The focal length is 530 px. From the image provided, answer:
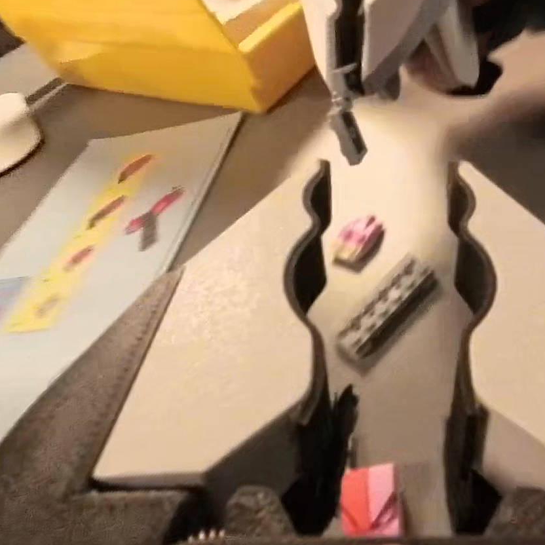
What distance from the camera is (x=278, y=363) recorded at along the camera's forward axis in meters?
0.081

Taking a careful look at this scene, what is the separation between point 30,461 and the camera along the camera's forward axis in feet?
0.247

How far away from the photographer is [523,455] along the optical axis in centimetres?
6.4

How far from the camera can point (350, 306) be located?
22.6 cm

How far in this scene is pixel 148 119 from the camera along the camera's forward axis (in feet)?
1.377

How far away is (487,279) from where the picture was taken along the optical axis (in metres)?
0.091

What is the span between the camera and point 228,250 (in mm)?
104

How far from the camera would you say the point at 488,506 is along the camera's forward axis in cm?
15.6
